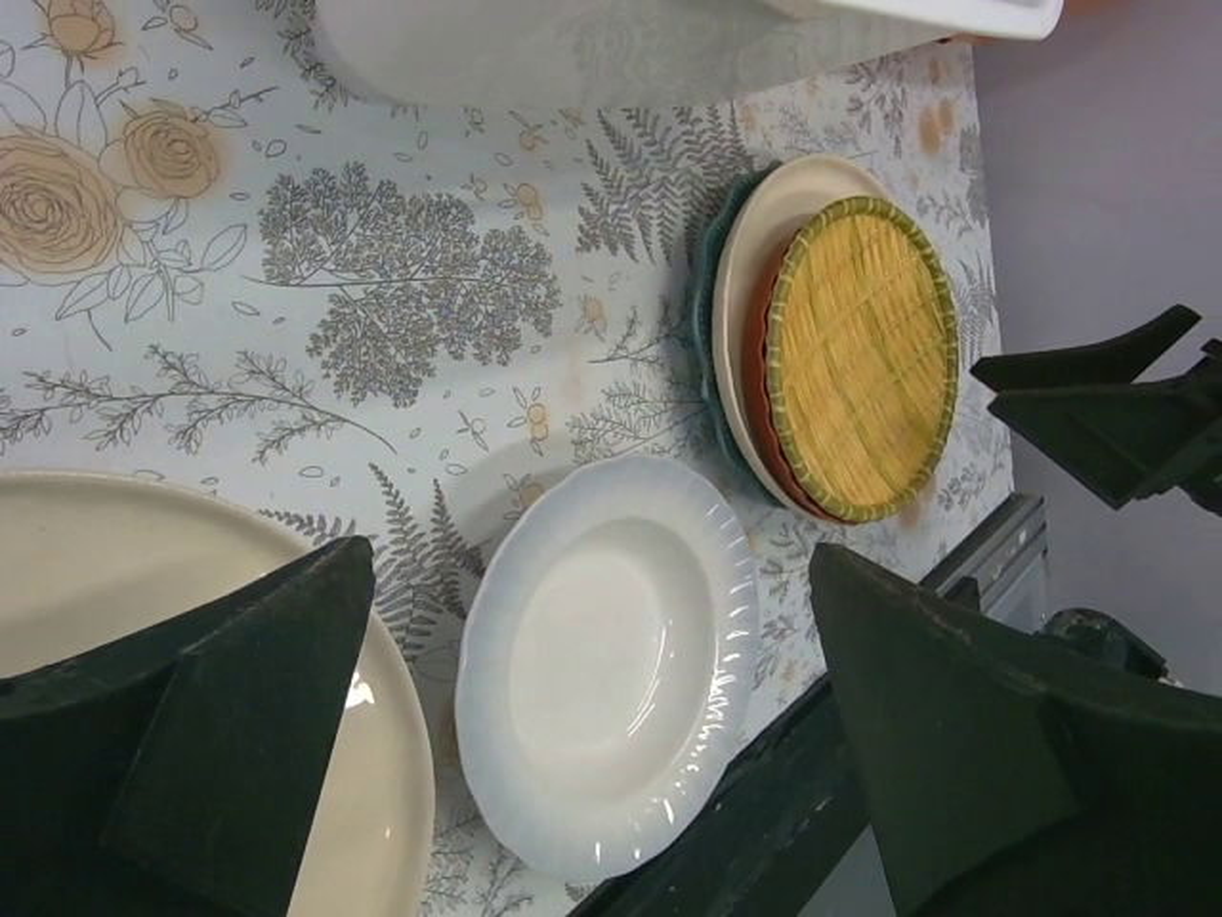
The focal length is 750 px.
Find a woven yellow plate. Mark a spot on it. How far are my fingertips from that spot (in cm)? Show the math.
Where the fingertips would meet: at (589, 556), depth ~ 14.9 cm
Woven yellow plate: at (863, 325), depth ~ 42.9 cm
Ahead = object depth - fingertip depth = 42.9 - 14.9 = 28.0 cm
Right of the fingertips ~ 15.5 cm
Down from the fingertips ~ -9.8 cm
Straight-line distance = sqrt(ahead**2 + right**2 + down**2) = sqrt(28.0**2 + 15.5**2 + (-9.8)**2) = 33.5 cm
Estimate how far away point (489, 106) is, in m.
0.30
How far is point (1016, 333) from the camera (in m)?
0.74
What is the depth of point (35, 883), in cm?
6.5
